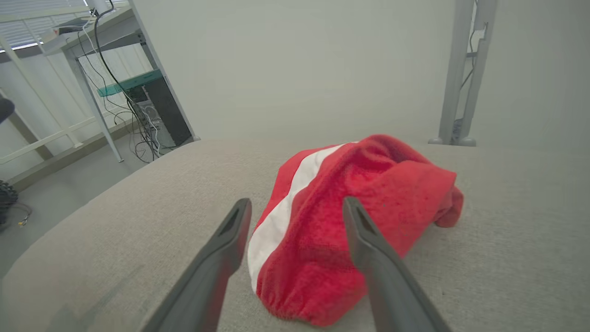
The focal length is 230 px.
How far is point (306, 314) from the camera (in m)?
0.16
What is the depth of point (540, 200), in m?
0.22
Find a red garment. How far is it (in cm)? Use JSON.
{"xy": [308, 281], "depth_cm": 15.0}
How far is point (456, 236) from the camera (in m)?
0.20
